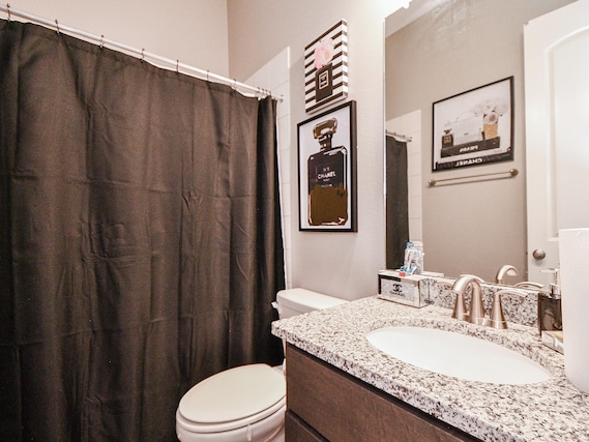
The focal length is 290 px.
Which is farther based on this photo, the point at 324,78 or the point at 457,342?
the point at 324,78

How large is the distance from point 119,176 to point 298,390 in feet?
3.45

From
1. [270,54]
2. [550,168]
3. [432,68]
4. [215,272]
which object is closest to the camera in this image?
[550,168]

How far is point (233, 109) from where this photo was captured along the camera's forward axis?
1.46 meters

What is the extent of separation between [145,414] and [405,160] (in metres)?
1.47

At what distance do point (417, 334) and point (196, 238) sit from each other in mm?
1012

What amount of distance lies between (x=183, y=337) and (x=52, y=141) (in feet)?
3.09

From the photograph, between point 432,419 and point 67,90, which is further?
point 67,90

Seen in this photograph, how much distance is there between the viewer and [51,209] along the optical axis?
1.05 meters

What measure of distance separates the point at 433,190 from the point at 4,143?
4.85 ft

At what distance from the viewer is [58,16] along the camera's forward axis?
1.54 meters

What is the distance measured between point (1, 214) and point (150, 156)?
1.72ft

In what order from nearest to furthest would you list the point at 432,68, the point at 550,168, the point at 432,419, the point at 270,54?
the point at 432,419
the point at 550,168
the point at 432,68
the point at 270,54

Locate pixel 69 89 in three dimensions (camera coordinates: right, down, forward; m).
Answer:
(-0.85, -0.50, 1.10)

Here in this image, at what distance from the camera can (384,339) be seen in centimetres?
77

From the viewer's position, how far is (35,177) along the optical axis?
103cm

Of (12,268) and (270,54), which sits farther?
(270,54)

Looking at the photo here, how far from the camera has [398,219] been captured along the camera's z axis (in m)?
1.05

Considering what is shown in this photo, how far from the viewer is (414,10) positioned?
0.98m

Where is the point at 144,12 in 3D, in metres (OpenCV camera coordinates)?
(-0.92, -1.27, 1.78)

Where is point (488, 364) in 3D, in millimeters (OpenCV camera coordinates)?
(454, 337, 660)

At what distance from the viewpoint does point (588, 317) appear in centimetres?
43

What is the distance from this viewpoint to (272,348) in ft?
5.08
